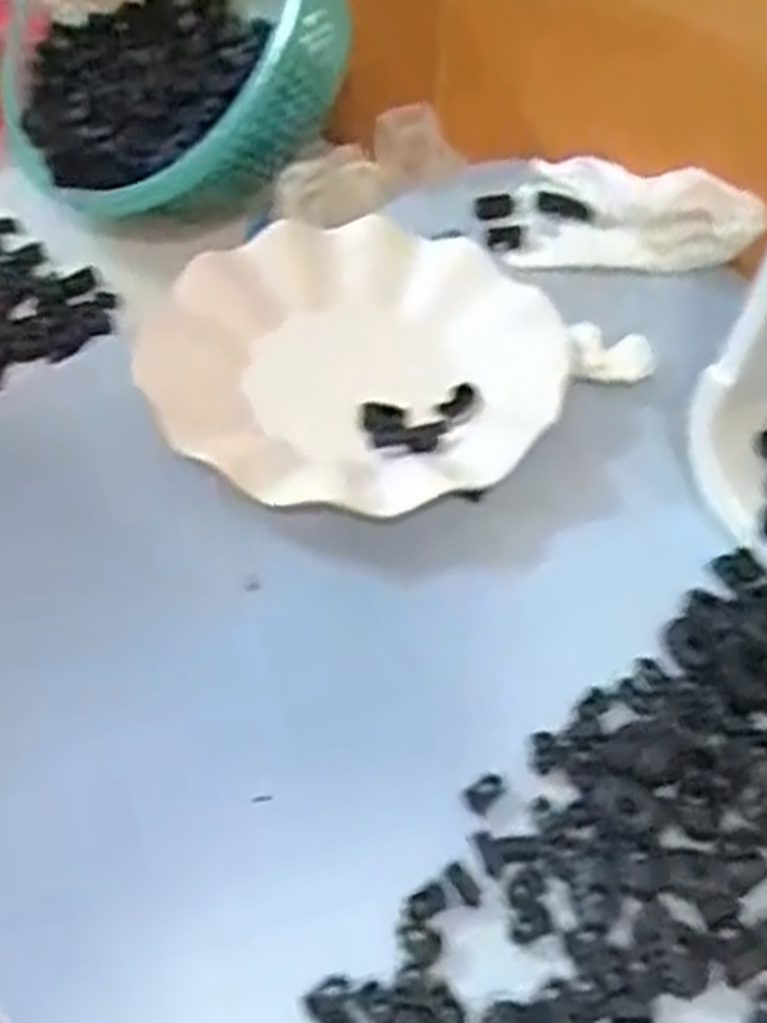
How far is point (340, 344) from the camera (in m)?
0.474
